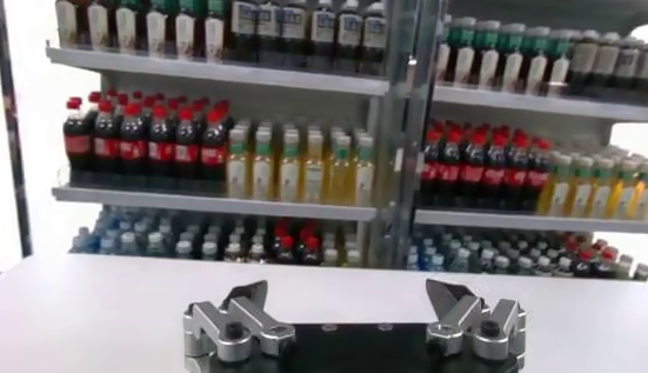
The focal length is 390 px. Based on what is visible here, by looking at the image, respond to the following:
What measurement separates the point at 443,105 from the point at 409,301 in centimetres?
103.7

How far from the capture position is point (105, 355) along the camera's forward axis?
373 mm

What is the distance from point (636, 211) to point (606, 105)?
0.374 metres

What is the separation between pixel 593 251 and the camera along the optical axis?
1277 mm

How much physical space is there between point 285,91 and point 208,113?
0.325 meters

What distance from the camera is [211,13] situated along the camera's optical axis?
1.018 meters

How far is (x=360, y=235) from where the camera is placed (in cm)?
137.1

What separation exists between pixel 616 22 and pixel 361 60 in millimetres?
1028

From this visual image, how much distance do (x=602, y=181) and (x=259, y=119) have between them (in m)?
1.118

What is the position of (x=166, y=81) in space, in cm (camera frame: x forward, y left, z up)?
(130.9, 52.9, 35.1)

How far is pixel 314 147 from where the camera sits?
1090mm

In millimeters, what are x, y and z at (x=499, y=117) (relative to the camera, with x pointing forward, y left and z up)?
(1448, -655, 259)

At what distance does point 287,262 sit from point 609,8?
4.338 feet

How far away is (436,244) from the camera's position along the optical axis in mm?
1308

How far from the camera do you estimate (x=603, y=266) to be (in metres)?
1.226

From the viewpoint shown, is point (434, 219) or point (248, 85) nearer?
point (434, 219)

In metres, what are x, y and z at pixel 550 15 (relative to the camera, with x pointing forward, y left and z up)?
(1.362, -0.799, 0.599)

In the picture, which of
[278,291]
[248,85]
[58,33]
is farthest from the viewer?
[248,85]

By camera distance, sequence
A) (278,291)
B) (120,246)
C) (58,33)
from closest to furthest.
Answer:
(278,291) < (58,33) < (120,246)

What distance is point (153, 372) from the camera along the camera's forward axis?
1.180 ft

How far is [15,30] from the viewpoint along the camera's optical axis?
150.3 cm

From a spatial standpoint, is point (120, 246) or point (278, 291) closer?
point (278, 291)

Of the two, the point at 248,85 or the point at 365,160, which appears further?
the point at 248,85
